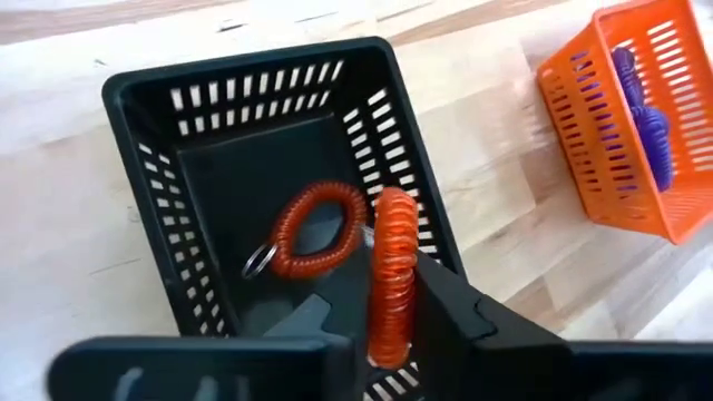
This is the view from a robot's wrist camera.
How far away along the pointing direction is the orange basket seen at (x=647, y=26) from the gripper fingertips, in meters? 0.210 m.
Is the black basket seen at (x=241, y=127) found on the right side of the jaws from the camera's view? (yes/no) No.
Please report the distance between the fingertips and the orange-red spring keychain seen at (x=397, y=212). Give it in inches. 1.0 in.
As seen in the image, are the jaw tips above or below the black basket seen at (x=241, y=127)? Below.
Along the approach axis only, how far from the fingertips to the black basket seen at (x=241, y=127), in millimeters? 85 mm.
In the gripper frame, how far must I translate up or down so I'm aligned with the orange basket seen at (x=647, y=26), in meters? Up: 0.090 m.
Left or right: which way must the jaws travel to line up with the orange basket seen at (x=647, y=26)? Right.
